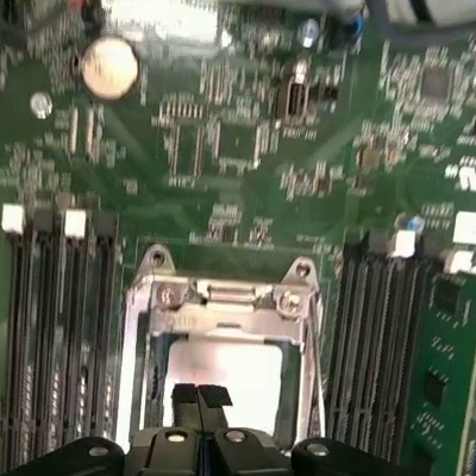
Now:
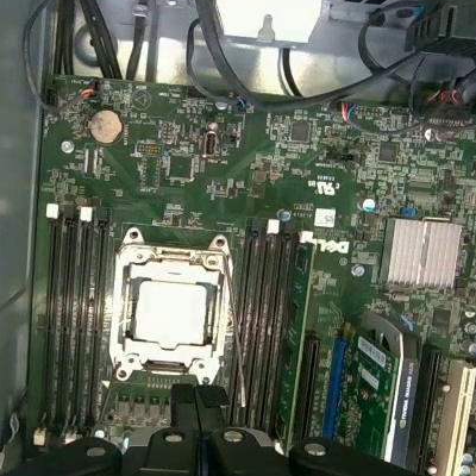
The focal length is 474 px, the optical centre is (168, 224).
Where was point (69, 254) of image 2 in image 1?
[45, 293]
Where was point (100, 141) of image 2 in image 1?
[100, 93]
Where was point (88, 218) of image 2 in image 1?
[79, 231]
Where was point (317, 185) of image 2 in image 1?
[459, 173]
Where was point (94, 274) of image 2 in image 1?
[89, 327]
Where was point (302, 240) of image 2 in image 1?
[453, 268]
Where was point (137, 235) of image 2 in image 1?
[163, 258]
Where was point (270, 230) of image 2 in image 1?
[399, 250]
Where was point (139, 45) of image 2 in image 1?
out of view
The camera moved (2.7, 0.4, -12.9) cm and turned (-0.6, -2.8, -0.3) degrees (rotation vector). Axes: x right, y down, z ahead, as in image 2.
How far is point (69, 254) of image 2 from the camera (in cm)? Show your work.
Same point in image 1: (45, 293)
Lens distortion: small
Corrected for the turn = (45, 293) rotated by (0.6, 2.8, 0.3) degrees = (69, 287)
Parallax in y = 287 - 254 = 33 px
Pixels from centre = 287 - 224 = 63 px
Depth = (focal length · move down - pixels from centre · move ahead) / parallax = (474 · 0.4 - 63 · (-12.9)) / 33 = (189.6 - (-812.7)) / 33 = 1002.3 / 33 = 30.4 cm
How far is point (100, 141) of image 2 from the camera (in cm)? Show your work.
Same point in image 1: (100, 93)
Lens distortion: small
Corrected for the turn = (100, 93) rotated by (0.6, 2.8, 0.3) degrees = (124, 88)
Parallax in y = 88 - 141 = -53 px
Pixels from centre = 88 - 224 = -136 px
Depth = (focal length · move down - pixels from centre · move ahead) / parallax = (474 · 0.4 - (-136) · (-12.9)) / (-53) = (189.6 - 1754.4) / (-53) = -1564.8 / (-53) = 29.5 cm
